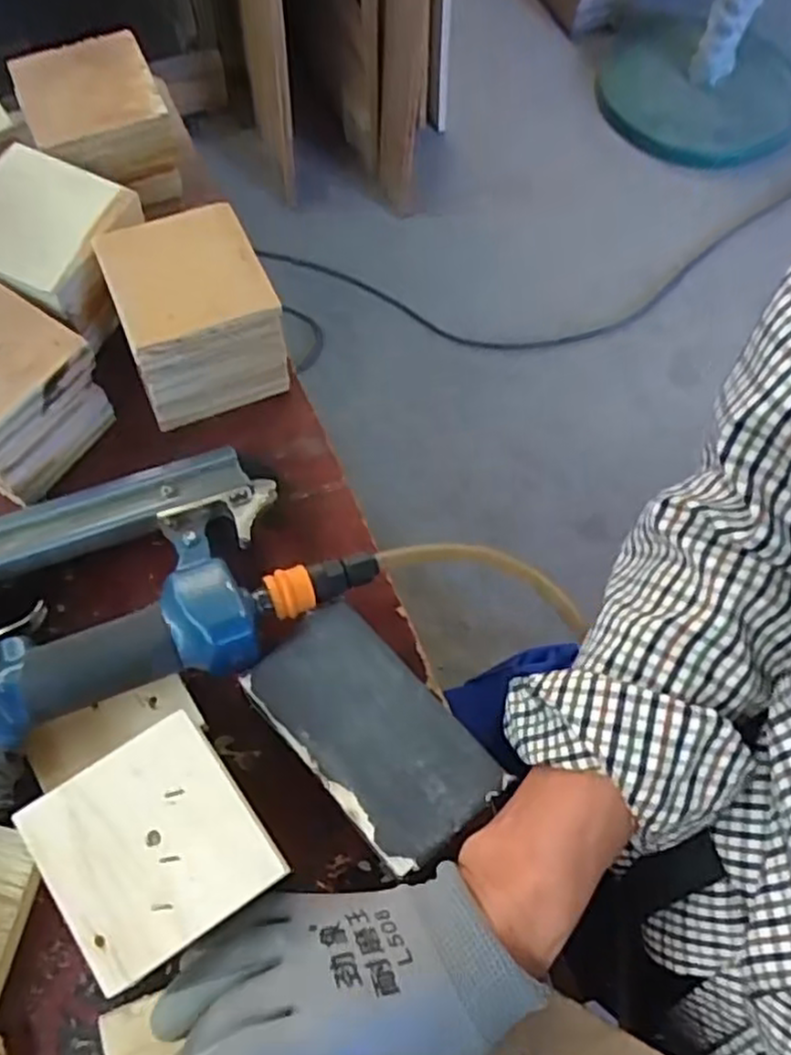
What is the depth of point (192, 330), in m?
0.418
